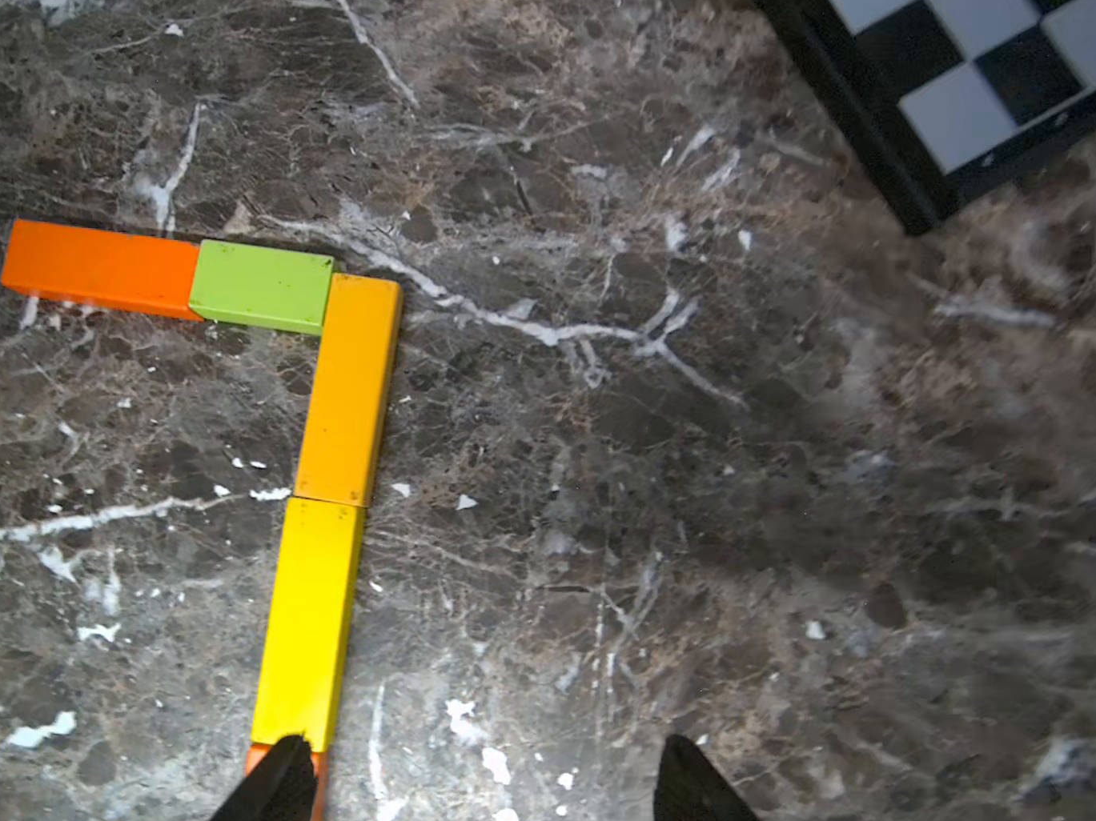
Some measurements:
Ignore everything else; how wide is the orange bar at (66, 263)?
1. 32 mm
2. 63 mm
1
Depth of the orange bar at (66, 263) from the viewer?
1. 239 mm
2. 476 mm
1
